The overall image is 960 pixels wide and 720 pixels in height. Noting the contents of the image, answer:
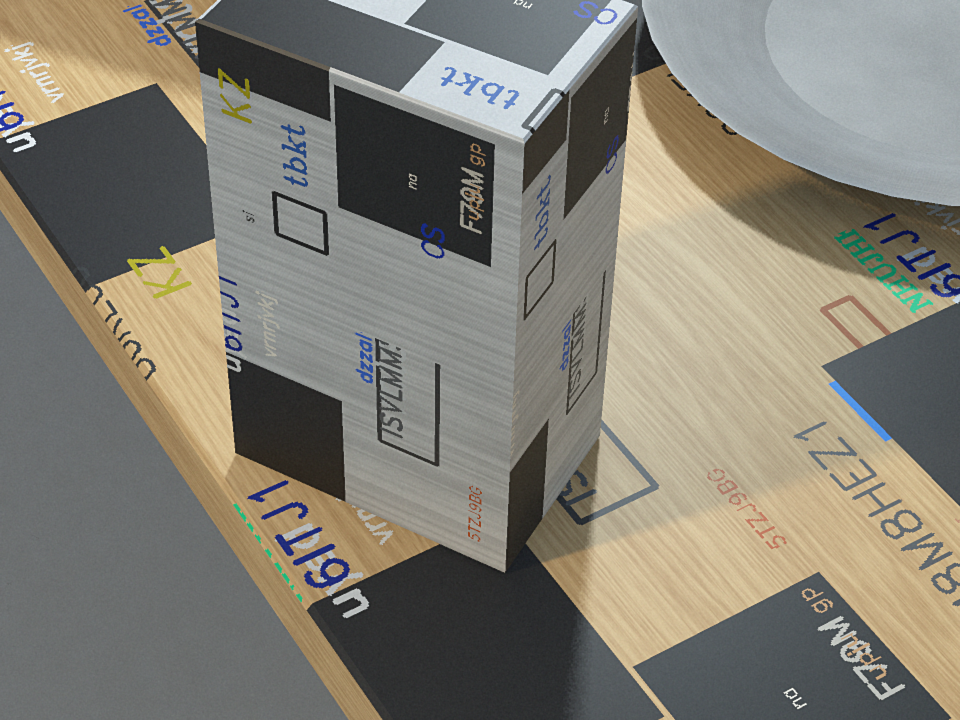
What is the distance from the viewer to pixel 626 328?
0.72m

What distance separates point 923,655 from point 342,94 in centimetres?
23.8

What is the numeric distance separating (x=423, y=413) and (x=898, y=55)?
295mm

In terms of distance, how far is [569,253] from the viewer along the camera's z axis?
58.9 cm

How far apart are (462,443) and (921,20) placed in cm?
31.6

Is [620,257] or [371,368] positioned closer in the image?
[371,368]

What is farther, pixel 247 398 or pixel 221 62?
pixel 247 398

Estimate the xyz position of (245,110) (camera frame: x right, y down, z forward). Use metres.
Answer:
(-0.061, -0.065, 0.569)

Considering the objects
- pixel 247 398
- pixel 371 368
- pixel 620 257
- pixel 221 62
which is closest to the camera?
pixel 221 62

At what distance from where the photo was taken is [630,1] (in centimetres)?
84.3

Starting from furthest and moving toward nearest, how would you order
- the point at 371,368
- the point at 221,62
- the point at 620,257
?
the point at 620,257 → the point at 371,368 → the point at 221,62

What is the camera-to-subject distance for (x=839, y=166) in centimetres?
74.9

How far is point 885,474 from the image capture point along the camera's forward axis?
26.66 inches

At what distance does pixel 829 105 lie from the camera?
2.608 feet

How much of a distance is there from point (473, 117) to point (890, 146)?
289 millimetres

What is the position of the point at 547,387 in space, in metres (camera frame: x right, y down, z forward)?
(0.019, 0.008, 0.616)

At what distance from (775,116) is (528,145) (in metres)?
0.27

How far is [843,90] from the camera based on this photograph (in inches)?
31.54

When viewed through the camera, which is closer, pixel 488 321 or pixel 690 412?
pixel 488 321

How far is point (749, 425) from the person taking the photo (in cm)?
69.0

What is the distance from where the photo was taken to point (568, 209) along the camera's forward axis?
57.4cm

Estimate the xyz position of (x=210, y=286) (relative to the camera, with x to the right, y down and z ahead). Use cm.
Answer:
(-9.0, -2.5, 72.9)

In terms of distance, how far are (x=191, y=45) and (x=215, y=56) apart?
0.26 metres
